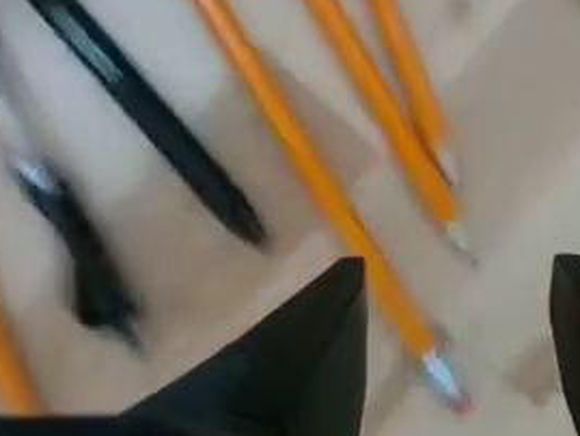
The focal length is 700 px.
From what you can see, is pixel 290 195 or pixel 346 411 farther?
pixel 290 195

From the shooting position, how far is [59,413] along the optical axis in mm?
214

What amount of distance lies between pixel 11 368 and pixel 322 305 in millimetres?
141

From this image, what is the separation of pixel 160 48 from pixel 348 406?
140 mm

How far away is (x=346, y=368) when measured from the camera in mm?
82

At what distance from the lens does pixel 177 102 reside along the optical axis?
0.654 ft

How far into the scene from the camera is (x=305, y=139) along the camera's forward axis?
0.644ft

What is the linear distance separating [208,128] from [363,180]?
4.6cm

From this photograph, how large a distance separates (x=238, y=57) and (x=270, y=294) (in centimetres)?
6.7

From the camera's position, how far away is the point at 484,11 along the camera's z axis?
19.6 centimetres

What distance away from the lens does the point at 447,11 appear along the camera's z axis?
0.645 feet

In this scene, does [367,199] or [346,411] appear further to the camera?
[367,199]

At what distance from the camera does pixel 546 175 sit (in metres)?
0.200

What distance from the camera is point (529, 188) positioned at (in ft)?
0.656

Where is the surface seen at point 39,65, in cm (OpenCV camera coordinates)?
(-6.7, -4.2, 19.9)

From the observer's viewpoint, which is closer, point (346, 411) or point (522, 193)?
point (346, 411)

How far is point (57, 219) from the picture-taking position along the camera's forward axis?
0.644ft

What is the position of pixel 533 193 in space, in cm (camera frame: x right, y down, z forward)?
(7.3, -0.7, 20.0)

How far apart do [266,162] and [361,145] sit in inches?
1.08

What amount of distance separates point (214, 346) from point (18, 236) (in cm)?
6.0

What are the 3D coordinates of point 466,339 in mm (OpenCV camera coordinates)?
(52, 36, 204)
